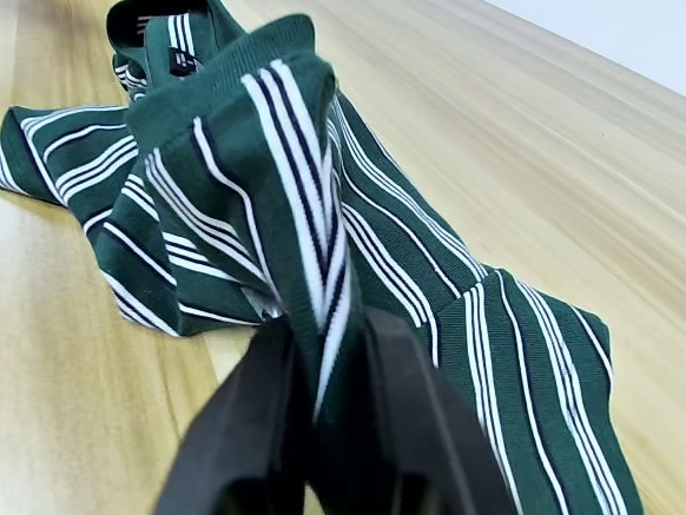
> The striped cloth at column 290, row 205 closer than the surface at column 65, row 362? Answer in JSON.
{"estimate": true}
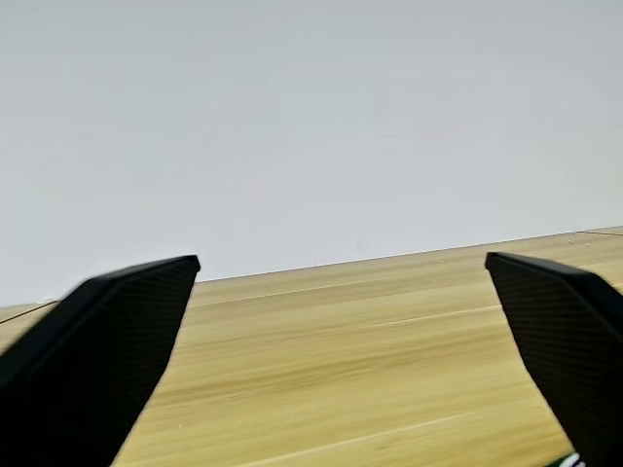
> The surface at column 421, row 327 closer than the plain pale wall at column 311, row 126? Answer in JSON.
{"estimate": true}
